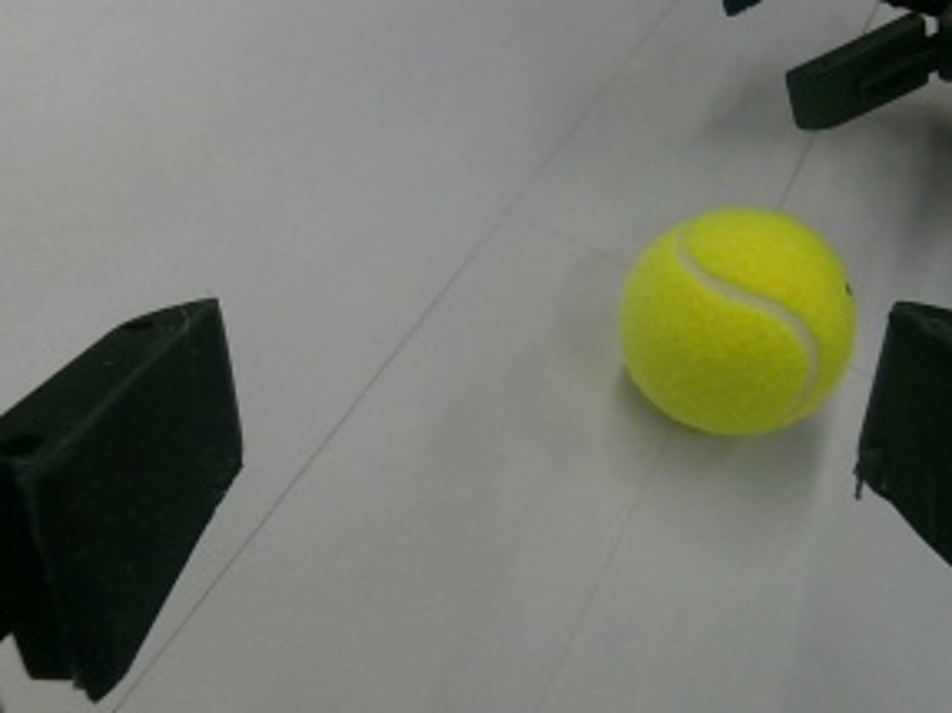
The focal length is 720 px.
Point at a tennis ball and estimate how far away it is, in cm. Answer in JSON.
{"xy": [734, 293], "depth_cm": 18.5}
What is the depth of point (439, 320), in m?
0.250
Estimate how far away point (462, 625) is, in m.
0.195
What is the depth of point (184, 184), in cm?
27.5
